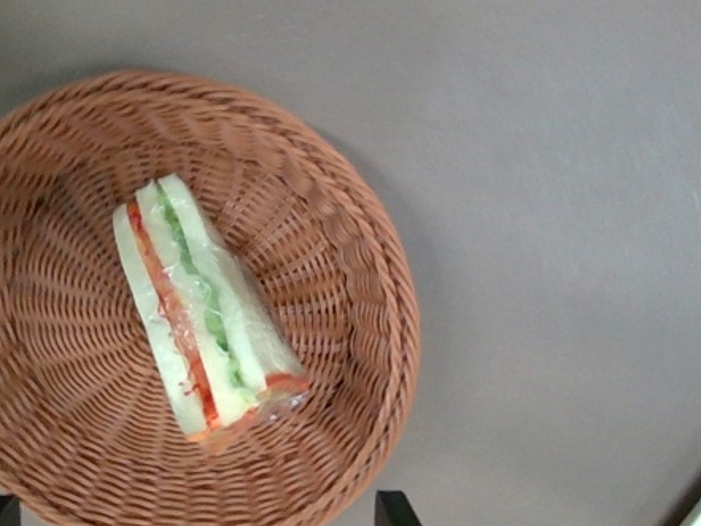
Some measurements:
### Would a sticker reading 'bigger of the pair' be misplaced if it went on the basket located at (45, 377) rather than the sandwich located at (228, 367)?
No.

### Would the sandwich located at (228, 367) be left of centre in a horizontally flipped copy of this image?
No.

